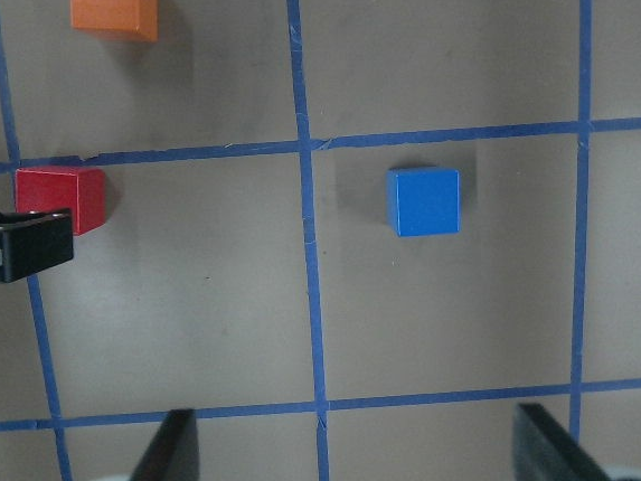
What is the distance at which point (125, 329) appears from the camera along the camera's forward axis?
0.465 m

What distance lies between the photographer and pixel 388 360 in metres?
0.476

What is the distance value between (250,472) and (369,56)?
0.392 metres

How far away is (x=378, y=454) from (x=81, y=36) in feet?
1.479

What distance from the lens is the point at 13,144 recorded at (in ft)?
1.416

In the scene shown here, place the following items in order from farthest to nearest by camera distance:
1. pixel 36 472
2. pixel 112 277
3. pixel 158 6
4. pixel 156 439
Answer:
1. pixel 36 472
2. pixel 112 277
3. pixel 158 6
4. pixel 156 439

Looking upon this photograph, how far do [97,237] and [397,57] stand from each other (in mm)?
296

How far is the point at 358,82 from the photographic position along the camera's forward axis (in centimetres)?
42.8

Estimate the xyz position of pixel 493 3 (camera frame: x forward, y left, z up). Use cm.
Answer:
(41.8, -14.0, 19.1)

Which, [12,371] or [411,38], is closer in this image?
[411,38]

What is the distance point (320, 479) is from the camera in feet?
1.636

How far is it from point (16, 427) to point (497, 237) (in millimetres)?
473

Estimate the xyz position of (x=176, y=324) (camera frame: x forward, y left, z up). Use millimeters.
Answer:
(466, 129, -76)

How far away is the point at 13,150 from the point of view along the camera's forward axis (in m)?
0.433

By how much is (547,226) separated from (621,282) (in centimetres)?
8.7

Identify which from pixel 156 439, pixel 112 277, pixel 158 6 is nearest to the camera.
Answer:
pixel 156 439

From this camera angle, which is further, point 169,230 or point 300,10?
point 169,230

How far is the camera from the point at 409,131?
436 mm

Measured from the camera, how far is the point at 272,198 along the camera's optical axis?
17.52 inches

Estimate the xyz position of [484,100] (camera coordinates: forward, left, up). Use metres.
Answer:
(0.433, -0.137, 0.117)

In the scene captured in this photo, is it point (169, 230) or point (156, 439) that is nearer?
point (156, 439)

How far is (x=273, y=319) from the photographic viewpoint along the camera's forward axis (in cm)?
46.6

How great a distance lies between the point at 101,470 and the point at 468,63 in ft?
1.621
